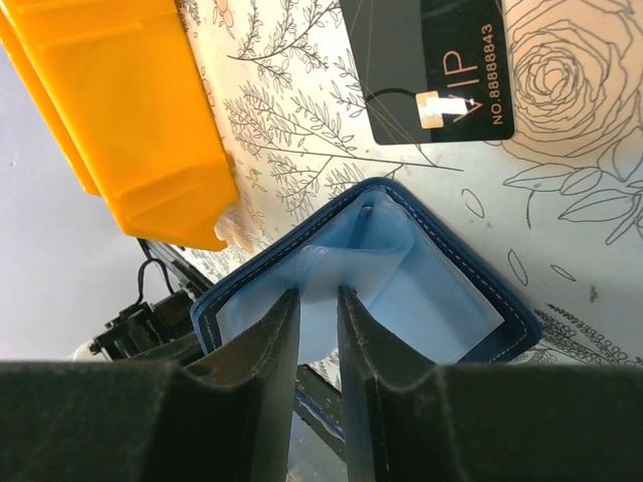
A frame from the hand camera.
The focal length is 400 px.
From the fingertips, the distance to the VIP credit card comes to 8.7 centimeters.
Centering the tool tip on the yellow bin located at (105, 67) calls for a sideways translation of 10.7 centimeters left.
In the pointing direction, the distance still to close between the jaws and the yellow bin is 11.2 centimeters.
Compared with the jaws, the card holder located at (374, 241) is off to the right.
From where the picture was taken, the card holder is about 16.8 centimeters away.
